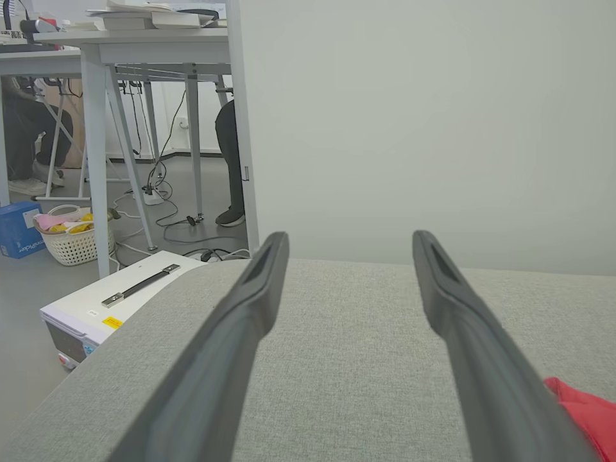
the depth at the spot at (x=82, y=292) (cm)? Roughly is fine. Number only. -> 78
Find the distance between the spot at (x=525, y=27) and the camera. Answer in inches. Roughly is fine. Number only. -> 18
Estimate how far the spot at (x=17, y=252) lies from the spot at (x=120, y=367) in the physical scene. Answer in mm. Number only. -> 1372
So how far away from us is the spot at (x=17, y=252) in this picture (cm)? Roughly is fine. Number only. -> 130
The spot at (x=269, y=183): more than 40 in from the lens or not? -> No
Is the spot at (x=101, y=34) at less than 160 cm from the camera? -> Yes
